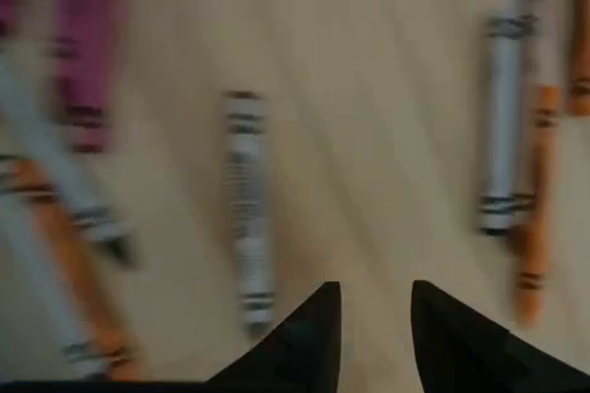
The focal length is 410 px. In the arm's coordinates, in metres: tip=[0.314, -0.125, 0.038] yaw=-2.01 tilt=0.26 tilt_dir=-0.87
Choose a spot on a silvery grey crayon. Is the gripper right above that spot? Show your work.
Silvery grey crayon: pixel (250, 206)
Going straight down, the gripper lands at: (353, 263)
Offset right in the image ≈ -0.038 m
Offset up in the image ≈ 0.021 m
Image right, in the arm's axes = (cos(yaw), sin(yaw)) = (cos(-2.01), sin(-2.01)) = (-0.425, -0.905)
Image up, in the arm's axes = (-sin(yaw), cos(yaw)) = (0.905, -0.425)
Move = offset right × image right + offset up × image up = -0.038 × (-0.425, -0.905) + 0.021 × (0.905, -0.425) = (0.035, 0.025) m
Target = tip + move = (0.314, -0.125) + (0.035, 0.025) = (0.349, -0.100) m
Distance to move = √(0.035² + 0.025²) = 0.043 m
Lined up (within 0.02 m)? 0.043 ≥ 0.02, so no
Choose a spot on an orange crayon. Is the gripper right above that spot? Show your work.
Orange crayon: pixel (540, 200)
Going straight down, the gripper lands at: (353, 263)
Offset right in the image ≈ 0.069 m
Offset up in the image ≈ 0.023 m
Image right, in the arm's axes = (cos(yaw), sin(yaw)) = (cos(-2.01), sin(-2.01)) = (-0.425, -0.905)
Image up, in the arm's axes = (-sin(yaw), cos(yaw)) = (0.905, -0.425)
Move = offset right × image right + offset up × image up = 0.069 × (-0.425, -0.905) + 0.023 × (0.905, -0.425) = (-0.009, -0.072) m
Target = tip + move = (0.314, -0.125) + (-0.009, -0.072) = (0.305, -0.197) m
Distance to move = √((-0.009)² + (-0.072)²) = 0.073 m
Lined up (within 0.02 m)? 0.073 ≥ 0.02, so no
